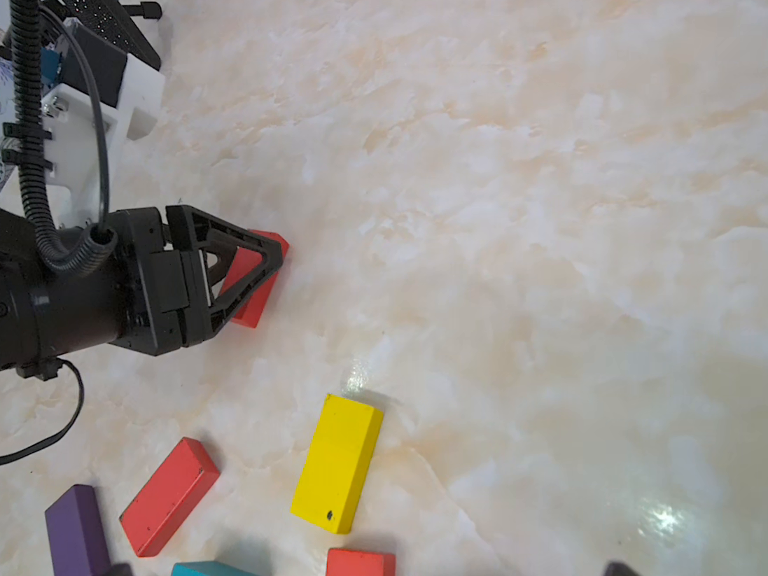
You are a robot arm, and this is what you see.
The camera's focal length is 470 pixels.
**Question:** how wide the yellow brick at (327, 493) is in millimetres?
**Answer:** 33 millimeters

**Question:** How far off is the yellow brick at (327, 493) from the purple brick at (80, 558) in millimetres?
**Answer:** 173 millimeters

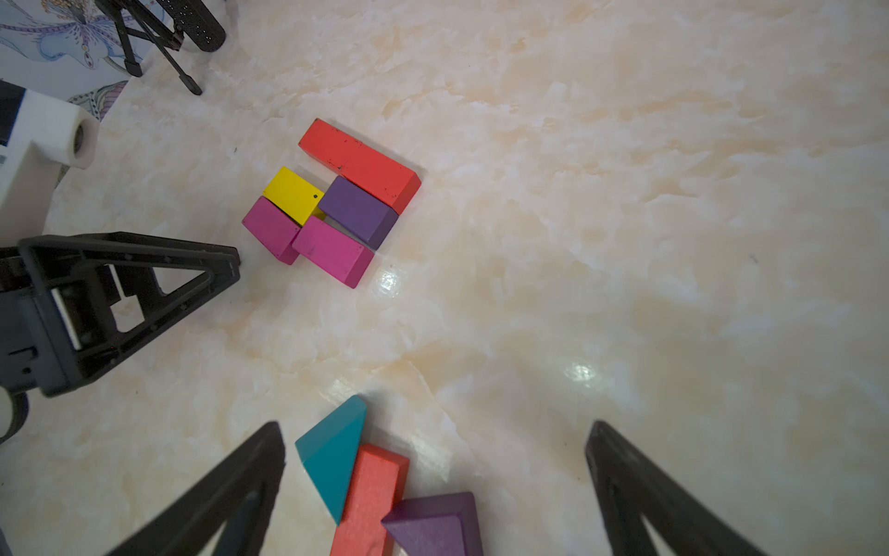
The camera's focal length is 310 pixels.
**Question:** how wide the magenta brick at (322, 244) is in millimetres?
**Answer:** 28 millimeters

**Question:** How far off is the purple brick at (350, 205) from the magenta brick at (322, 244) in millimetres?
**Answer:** 34 millimeters

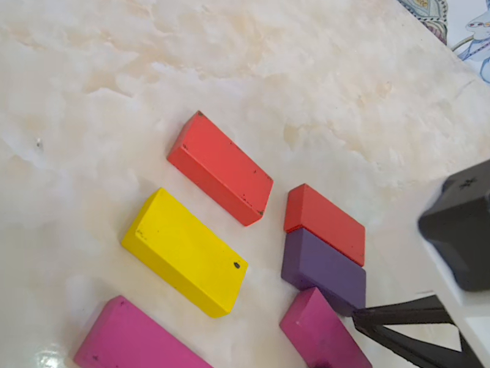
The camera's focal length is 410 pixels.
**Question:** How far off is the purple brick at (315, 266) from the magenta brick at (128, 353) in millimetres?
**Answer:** 128 millimeters

